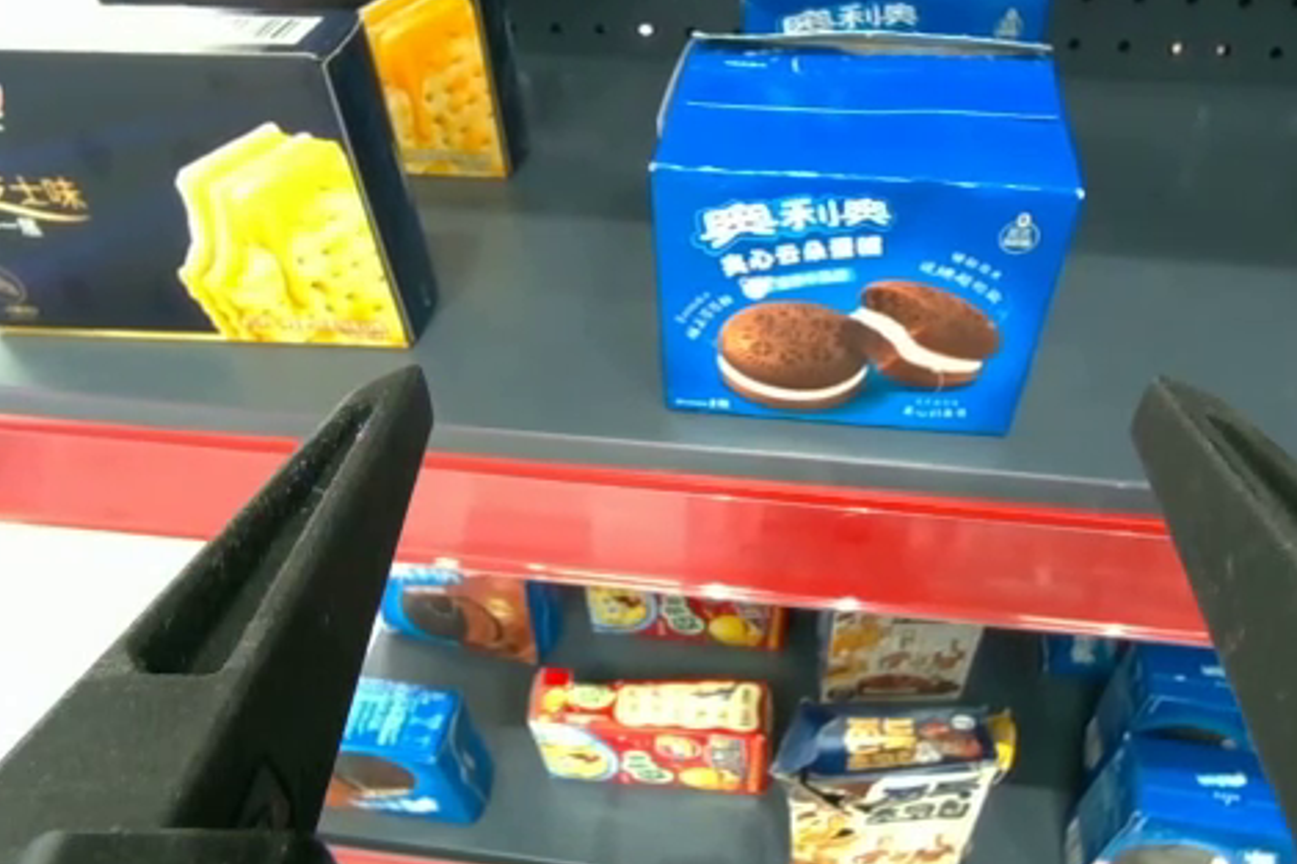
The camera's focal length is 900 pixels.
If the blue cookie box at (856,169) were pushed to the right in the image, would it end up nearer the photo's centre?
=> no
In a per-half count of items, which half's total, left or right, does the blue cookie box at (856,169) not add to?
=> left
